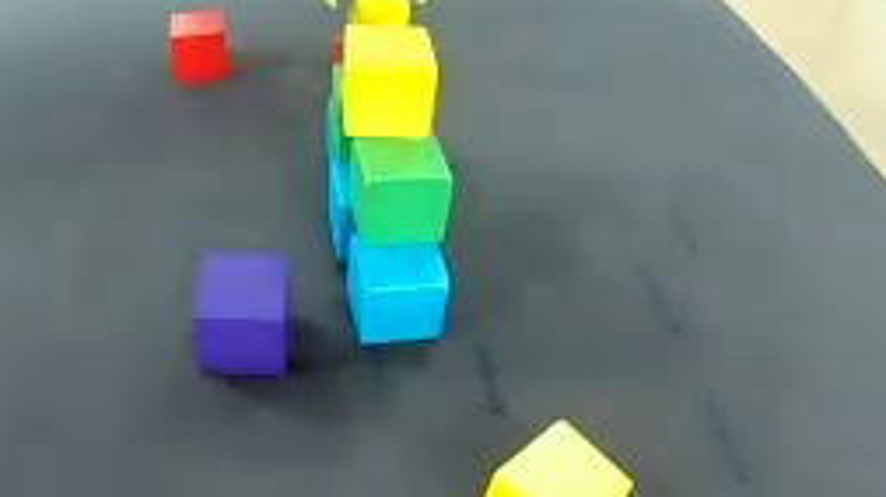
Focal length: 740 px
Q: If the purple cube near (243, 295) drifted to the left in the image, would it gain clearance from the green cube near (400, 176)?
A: Yes
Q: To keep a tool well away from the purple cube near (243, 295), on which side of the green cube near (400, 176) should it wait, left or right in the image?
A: Right
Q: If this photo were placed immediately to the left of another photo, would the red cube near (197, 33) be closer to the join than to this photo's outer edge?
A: No
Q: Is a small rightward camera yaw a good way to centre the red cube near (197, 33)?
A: No
